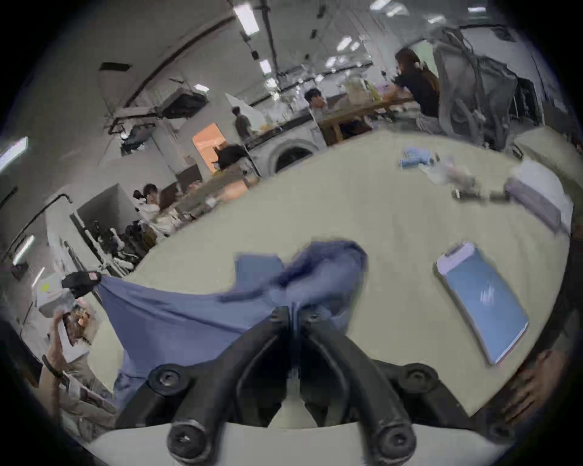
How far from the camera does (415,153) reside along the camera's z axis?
410mm

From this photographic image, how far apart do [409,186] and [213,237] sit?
637 mm

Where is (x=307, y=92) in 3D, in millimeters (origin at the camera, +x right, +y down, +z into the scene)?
(207, -1791, 1713)

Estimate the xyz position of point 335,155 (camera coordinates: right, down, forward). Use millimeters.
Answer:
(213, -376, 767)

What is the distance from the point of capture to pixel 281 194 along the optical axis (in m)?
0.631

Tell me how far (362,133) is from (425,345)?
1.905 m

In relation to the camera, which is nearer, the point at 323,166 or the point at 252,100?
the point at 323,166

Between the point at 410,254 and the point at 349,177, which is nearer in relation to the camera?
the point at 410,254

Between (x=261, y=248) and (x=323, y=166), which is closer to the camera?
(x=261, y=248)

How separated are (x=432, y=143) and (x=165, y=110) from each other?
5.998m

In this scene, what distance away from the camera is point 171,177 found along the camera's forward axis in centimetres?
499.3

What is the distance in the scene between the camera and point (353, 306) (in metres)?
0.182

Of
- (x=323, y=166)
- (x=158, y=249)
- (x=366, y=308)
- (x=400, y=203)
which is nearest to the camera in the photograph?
(x=366, y=308)

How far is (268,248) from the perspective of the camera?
1.235 feet

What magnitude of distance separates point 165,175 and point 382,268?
6751 mm

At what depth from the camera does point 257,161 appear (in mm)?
1274

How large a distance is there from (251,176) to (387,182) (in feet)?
4.002

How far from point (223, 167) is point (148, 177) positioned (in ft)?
16.982

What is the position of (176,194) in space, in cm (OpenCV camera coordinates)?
(-109.9, -37.6, 139.6)

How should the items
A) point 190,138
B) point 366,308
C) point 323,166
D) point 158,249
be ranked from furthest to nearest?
point 190,138 > point 158,249 > point 323,166 > point 366,308

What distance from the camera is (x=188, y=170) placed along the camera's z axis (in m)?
1.444

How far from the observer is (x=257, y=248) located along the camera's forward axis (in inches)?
15.61

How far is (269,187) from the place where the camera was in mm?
812
